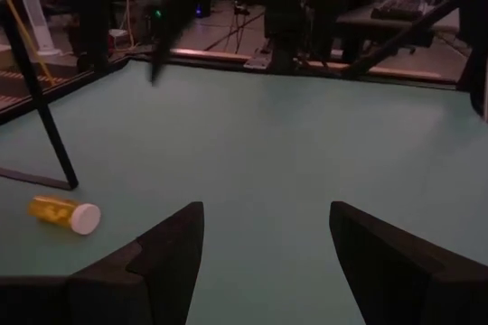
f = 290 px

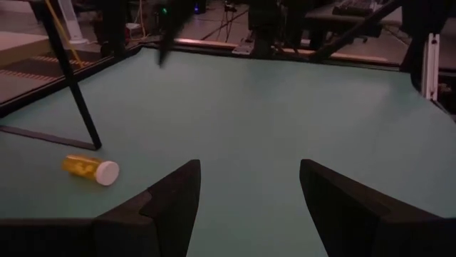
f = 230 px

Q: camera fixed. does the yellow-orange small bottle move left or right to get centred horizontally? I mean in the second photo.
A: right
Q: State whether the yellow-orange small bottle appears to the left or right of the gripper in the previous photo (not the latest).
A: left
